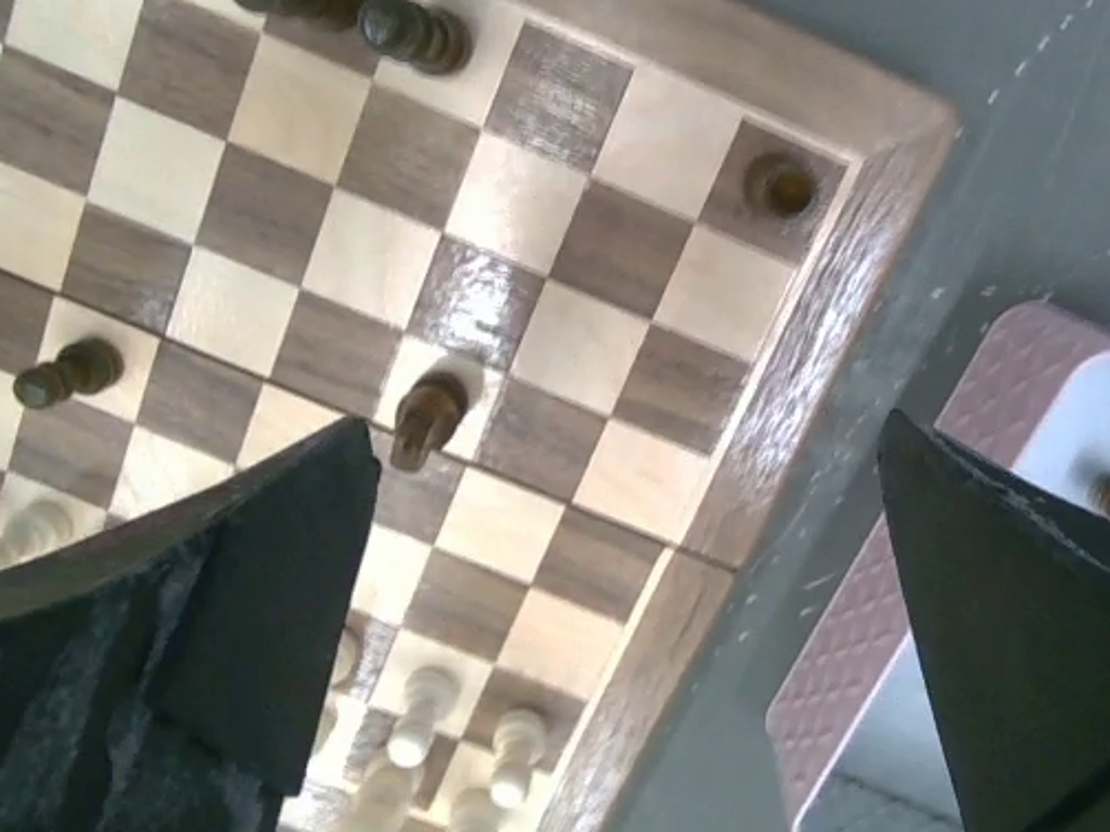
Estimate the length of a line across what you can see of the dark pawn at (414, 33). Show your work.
Real size ≈ 1.3 cm
Opposite edges: (403, 60), (426, 8)
Apparent size = √((426 − 403)² + (60 − 8)²) = 57 px
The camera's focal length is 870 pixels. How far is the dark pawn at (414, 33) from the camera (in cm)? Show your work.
Distance = focal length × real size / apparent size = 870 × 1.3 / 57 = 19.8 cm
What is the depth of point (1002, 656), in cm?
10.0
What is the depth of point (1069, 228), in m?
0.256
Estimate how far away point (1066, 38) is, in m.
0.244
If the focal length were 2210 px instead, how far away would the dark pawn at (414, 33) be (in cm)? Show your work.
Distance = focal length × real size / apparent size = 2210 × 1.3 / 57 = 50.4 cm
